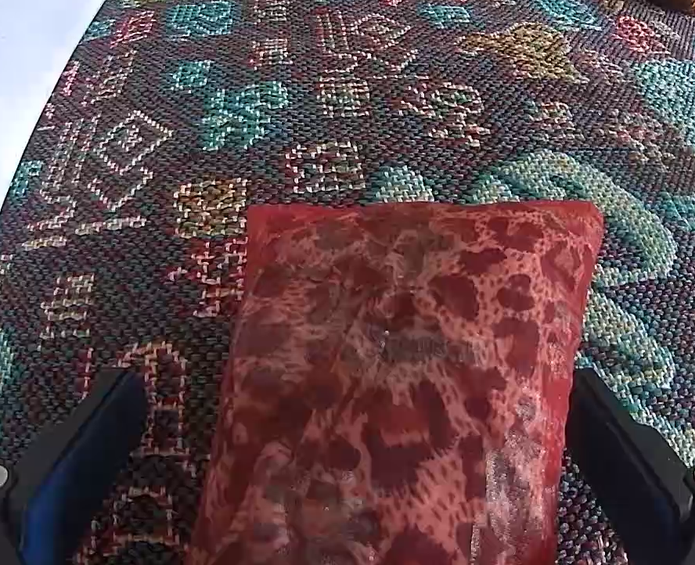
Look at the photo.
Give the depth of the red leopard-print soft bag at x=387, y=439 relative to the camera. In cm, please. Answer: approximately 6.1 centimetres
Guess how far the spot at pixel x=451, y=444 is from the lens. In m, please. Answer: approximately 0.061 metres
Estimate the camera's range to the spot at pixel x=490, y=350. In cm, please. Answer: approximately 6.9 centimetres
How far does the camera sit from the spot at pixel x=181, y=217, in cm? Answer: approximately 14.2 centimetres
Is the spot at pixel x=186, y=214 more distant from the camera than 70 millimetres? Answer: yes
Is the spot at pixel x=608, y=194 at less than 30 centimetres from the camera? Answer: yes
